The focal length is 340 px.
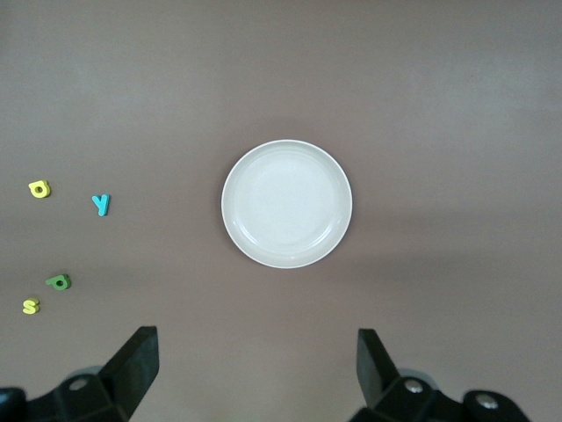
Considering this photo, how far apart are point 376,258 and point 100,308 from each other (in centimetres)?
46.9

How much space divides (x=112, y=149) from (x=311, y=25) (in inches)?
13.70

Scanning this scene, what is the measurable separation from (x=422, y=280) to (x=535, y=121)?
0.302m

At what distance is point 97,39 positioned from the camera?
1.586 feet

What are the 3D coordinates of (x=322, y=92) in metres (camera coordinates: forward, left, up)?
(0.506, -0.059, 0.178)

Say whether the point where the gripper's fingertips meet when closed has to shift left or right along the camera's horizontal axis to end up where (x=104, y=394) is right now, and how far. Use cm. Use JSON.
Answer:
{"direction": "left", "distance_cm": 4.6}

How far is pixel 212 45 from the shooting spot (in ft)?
1.605

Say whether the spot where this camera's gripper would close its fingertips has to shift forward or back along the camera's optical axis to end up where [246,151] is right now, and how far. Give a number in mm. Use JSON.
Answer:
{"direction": "forward", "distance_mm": 357}

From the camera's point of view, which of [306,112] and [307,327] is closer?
[306,112]

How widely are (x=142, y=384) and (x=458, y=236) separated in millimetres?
546

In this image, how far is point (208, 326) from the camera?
0.579m

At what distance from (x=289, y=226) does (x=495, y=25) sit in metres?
0.425

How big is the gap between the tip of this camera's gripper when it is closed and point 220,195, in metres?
0.390

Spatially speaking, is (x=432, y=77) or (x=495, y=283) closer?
(x=432, y=77)

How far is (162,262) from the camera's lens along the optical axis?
0.554 m

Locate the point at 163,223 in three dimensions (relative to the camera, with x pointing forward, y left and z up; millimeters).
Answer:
(541, 190, -18)

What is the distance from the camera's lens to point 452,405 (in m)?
0.102

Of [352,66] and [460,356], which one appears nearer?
[352,66]

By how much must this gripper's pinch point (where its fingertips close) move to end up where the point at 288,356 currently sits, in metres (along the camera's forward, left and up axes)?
(0.430, -0.020, -0.193)

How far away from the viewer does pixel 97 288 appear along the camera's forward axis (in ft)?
1.839

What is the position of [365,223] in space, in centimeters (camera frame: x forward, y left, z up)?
(54.8, -13.3, -1.8)

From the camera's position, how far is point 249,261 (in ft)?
1.826

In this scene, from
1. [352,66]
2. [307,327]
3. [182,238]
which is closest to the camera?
[352,66]

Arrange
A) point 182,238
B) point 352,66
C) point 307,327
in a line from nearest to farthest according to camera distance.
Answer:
point 352,66
point 182,238
point 307,327

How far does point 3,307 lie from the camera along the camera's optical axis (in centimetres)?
56.3

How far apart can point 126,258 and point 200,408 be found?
0.306 meters

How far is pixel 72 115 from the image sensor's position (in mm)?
503
